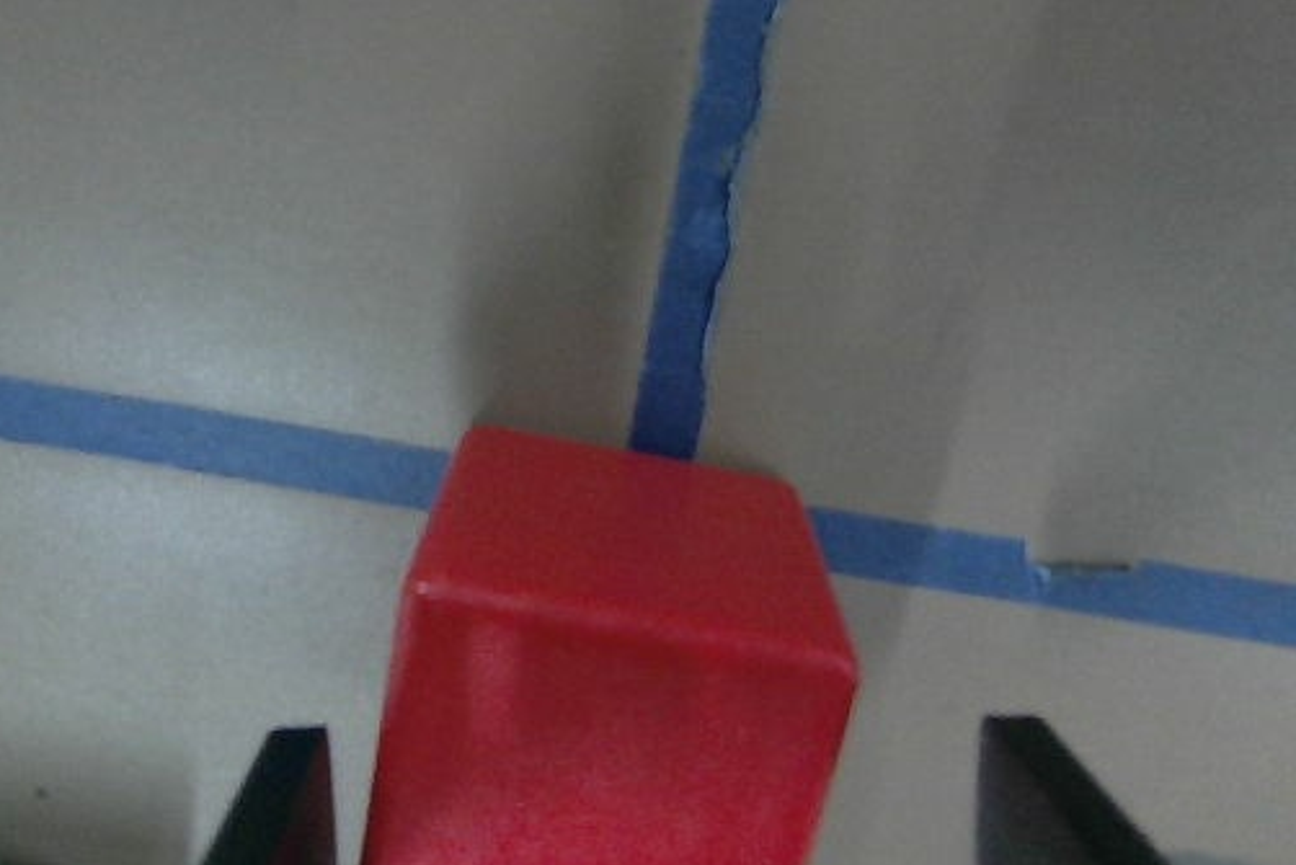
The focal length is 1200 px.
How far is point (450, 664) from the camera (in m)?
0.127
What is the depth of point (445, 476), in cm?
15.7
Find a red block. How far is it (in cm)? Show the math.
Pixel: (620, 677)
Opposite edges: (392, 681), (835, 752)
Size in pixels = √((835 − 392)² + (752 − 681)²) = 449 px
Real size ≈ 4.8 cm
Depth = focal length × real size ÷ size in pixels = 1200 × 4.8 ÷ 449 = 12.8 cm
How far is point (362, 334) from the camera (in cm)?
16.9
